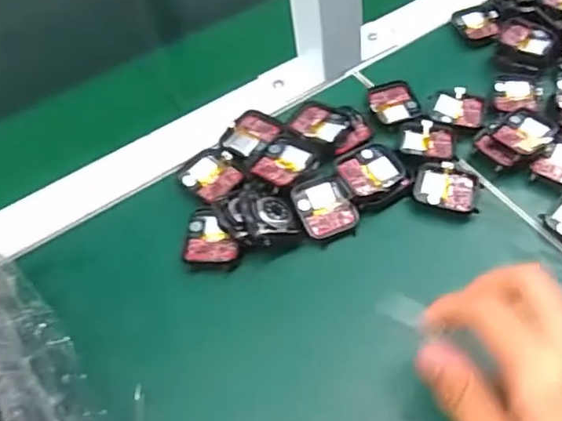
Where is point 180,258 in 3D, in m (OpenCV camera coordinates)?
(-0.061, 0.030, 0.376)

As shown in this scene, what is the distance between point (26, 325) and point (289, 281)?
14.6cm

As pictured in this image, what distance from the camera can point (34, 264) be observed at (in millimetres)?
380

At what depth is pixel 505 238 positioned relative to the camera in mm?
355

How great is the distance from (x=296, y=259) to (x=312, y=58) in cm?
17.0

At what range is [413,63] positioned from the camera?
0.454m

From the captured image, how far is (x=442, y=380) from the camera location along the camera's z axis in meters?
0.264

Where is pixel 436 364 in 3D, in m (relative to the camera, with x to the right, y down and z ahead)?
(0.076, 0.074, 0.268)

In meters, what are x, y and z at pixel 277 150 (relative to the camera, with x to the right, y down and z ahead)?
(-0.001, -0.043, 0.400)

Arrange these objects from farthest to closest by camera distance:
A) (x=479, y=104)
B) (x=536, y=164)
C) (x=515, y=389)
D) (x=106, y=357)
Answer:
(x=479, y=104) > (x=536, y=164) > (x=106, y=357) > (x=515, y=389)

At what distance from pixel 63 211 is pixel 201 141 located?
3.97 inches

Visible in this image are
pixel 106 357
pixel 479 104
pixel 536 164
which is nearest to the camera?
pixel 106 357

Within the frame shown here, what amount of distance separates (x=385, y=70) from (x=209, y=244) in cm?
20.8

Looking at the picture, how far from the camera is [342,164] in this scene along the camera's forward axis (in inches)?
15.06

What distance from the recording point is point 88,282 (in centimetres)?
37.1

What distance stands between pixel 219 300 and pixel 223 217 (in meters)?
0.052

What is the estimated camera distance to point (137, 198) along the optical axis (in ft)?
1.336

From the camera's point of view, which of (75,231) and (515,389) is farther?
(75,231)

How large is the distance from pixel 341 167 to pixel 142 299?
0.150m

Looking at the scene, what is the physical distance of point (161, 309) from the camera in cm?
35.8

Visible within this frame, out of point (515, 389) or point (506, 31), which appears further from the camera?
point (506, 31)

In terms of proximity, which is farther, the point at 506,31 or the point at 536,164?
the point at 506,31

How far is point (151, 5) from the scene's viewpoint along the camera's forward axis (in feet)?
2.743
